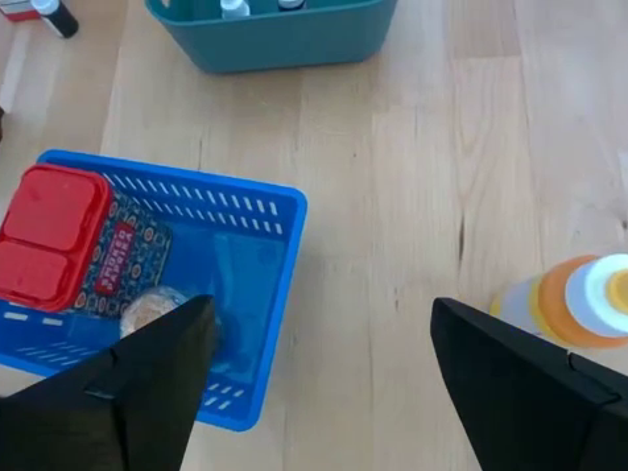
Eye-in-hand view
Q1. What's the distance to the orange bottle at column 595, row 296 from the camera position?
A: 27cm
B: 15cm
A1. B

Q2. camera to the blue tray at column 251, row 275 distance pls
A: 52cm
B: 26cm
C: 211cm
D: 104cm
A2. B

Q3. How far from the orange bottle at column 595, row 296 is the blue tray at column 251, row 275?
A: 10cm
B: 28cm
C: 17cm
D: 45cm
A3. C

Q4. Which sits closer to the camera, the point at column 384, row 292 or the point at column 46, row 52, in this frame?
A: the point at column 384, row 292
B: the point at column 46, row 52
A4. A

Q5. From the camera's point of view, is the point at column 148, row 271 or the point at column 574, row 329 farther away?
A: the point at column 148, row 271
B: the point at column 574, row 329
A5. A

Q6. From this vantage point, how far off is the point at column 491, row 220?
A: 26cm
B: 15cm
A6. A

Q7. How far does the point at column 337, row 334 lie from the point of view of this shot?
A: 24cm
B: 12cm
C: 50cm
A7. A

